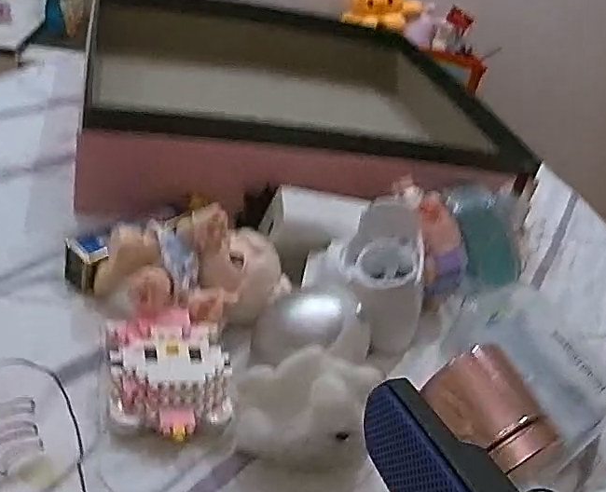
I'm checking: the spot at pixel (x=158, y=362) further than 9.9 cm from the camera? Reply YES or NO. YES
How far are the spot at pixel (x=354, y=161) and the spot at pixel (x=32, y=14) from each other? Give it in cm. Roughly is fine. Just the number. 124
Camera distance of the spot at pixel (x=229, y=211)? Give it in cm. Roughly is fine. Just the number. 30
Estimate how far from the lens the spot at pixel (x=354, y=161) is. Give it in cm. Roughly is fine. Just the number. 30
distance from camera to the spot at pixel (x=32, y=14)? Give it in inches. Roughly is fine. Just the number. 48
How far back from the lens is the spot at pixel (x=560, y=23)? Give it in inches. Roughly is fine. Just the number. 61
